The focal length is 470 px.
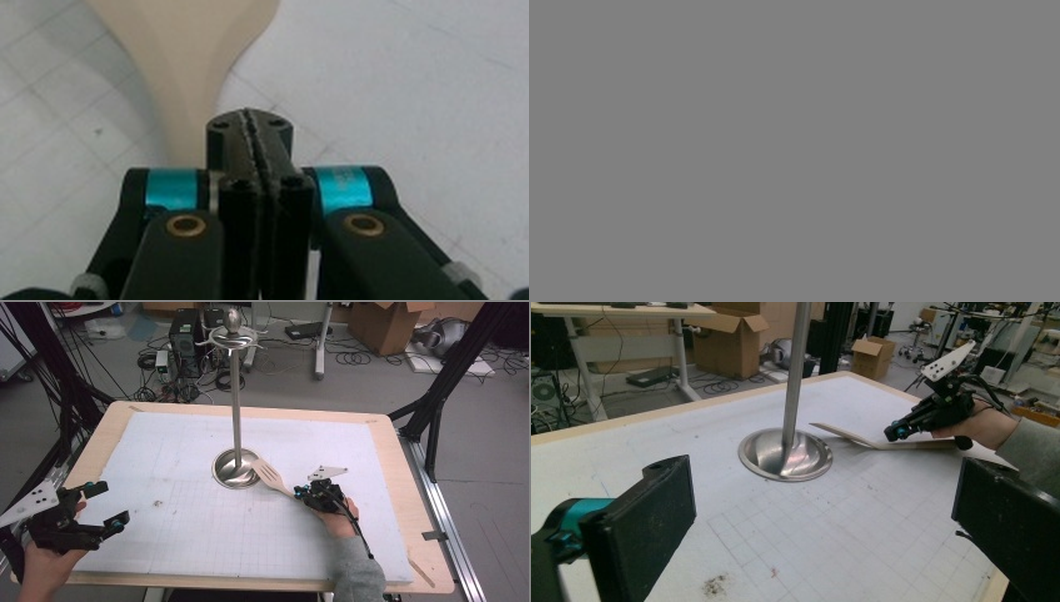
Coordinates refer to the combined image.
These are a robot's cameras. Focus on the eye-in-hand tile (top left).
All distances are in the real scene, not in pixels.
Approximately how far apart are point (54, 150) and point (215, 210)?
0.233ft

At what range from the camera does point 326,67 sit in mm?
147

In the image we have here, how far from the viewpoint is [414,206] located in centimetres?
12.7

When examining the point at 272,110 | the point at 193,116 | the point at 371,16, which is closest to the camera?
the point at 193,116

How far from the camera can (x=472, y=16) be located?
16.2 cm

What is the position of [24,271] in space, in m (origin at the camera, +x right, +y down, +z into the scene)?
(-0.059, 0.030, 0.109)

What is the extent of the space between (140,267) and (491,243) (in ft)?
0.32

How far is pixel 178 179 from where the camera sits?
3.17 inches

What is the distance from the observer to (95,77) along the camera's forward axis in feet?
0.46

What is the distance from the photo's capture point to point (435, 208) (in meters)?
0.13

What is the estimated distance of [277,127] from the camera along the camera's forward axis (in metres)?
0.09

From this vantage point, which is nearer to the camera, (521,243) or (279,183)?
(279,183)

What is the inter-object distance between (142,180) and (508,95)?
117 millimetres

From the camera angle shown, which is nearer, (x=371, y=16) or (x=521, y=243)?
(x=521, y=243)

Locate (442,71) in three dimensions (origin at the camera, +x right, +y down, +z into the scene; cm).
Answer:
(5.3, -2.4, 15.0)

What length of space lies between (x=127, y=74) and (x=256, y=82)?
0.04 m

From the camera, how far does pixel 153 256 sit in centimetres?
6.1
